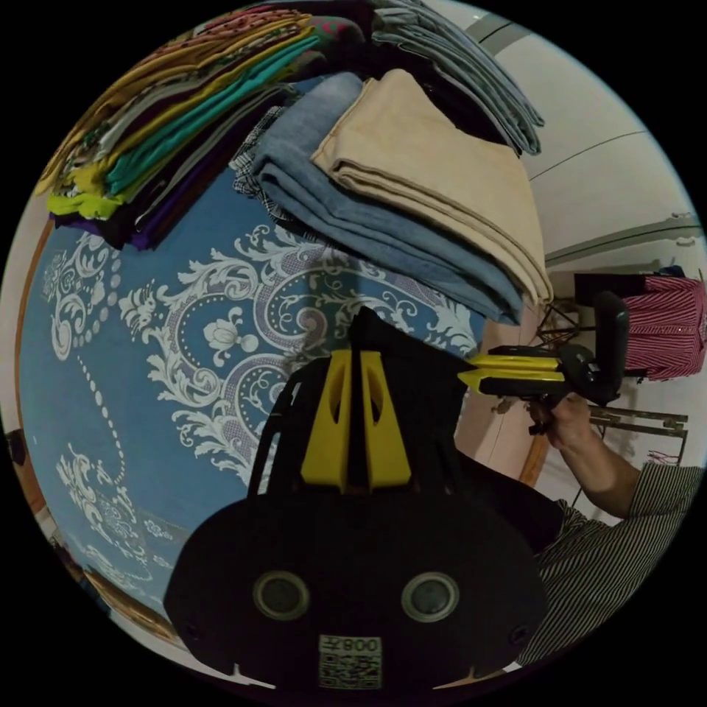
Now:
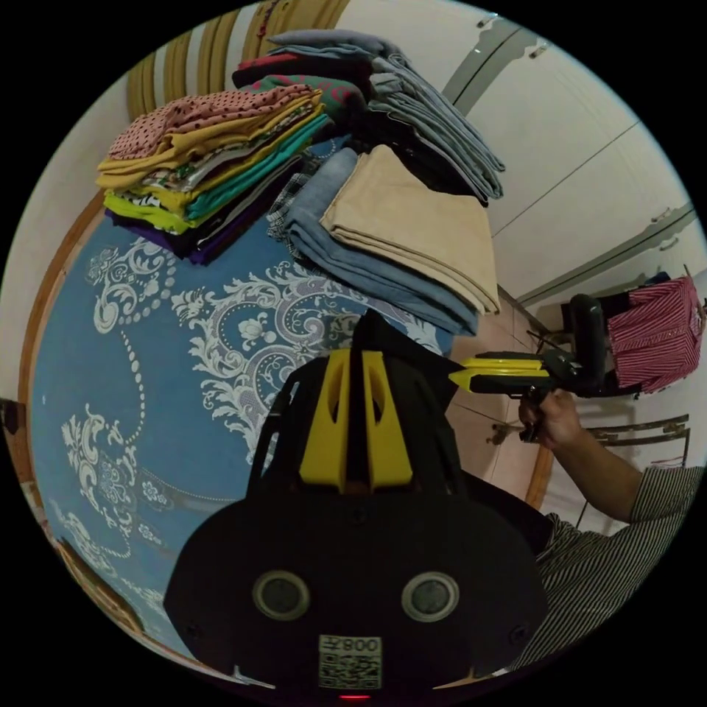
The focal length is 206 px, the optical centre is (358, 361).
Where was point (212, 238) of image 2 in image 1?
[154, 211]
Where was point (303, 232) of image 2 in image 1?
[283, 176]
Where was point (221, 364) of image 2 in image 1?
[190, 389]
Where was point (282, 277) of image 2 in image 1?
[259, 249]
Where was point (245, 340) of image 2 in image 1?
[216, 352]
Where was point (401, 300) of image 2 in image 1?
[432, 278]
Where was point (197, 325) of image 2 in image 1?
[151, 337]
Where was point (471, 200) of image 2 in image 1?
[508, 151]
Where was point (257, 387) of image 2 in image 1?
[242, 415]
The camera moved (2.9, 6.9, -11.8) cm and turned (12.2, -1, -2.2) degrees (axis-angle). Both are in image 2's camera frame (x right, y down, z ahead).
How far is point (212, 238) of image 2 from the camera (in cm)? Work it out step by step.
In image 1: (154, 211)
Lens distortion: too large to triangulate
Depth by eye ≈ 30.4 cm
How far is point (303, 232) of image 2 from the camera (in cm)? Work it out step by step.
In image 1: (283, 176)
Lens distortion: too large to triangulate
Depth by eye ≈ 29.1 cm
